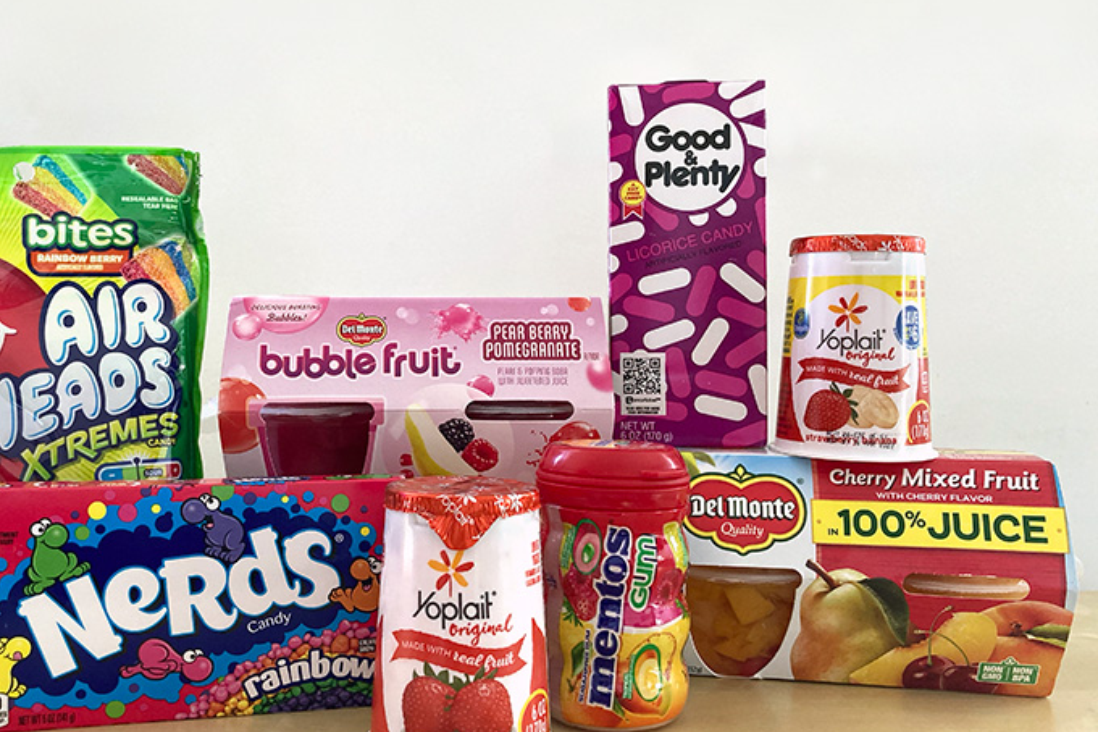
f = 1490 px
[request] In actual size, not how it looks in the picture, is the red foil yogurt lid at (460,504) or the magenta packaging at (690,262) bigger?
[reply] the magenta packaging
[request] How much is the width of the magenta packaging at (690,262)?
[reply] 6.8 centimeters
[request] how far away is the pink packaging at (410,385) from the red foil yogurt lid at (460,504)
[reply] 12.5 centimeters
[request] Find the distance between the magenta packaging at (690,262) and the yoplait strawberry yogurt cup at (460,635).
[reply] 21.7 centimeters
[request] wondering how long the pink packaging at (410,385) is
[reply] 16.5 centimeters
